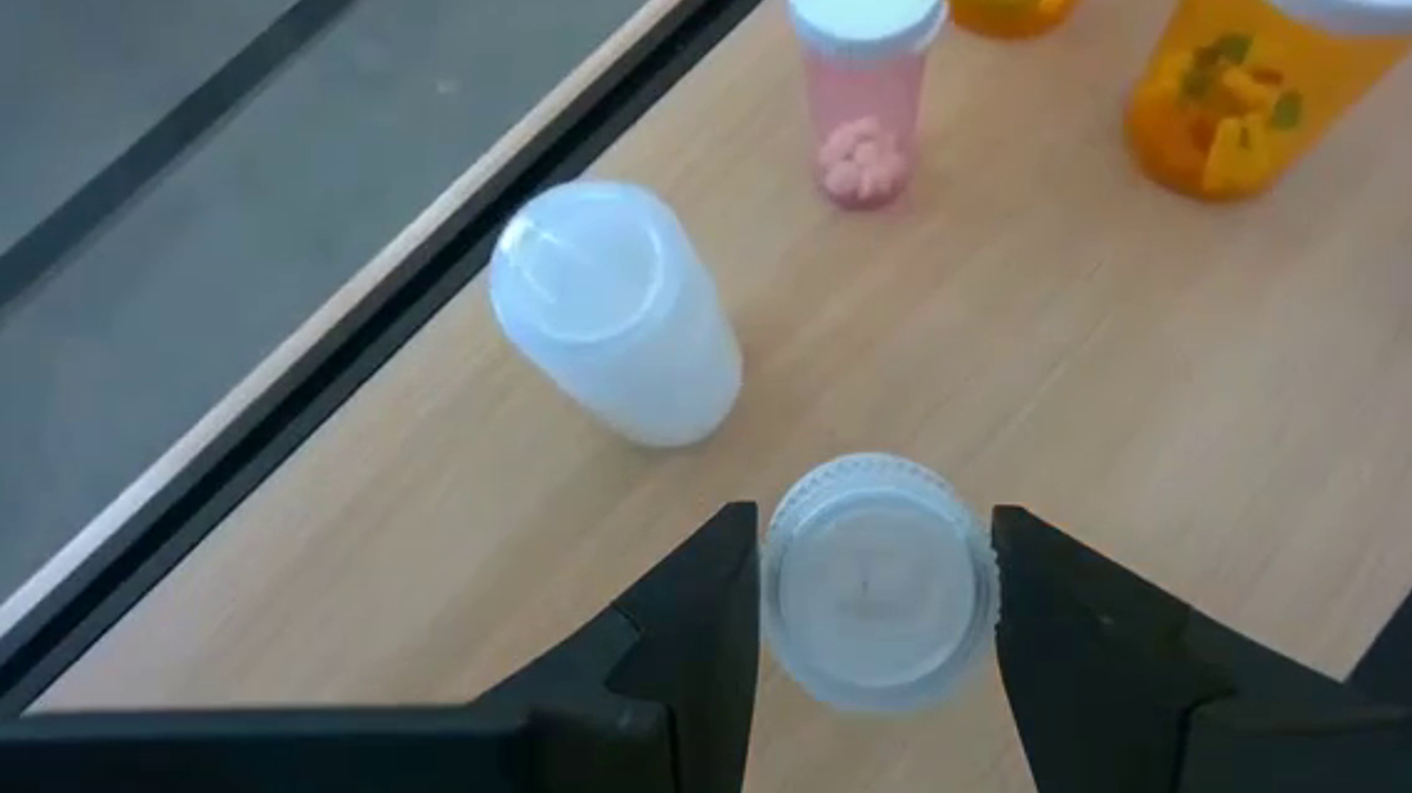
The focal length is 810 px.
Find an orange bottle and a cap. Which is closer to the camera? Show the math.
Orange bottle: pixel (1301, 18), depth ≈ 12.8 cm
Cap: pixel (881, 577), depth ≈ 9.6 cm
Compare the depths: 9.6 < 12.8
Closer to the camera: cap
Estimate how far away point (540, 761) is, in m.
0.038
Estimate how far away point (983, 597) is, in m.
0.097
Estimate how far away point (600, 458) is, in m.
0.171
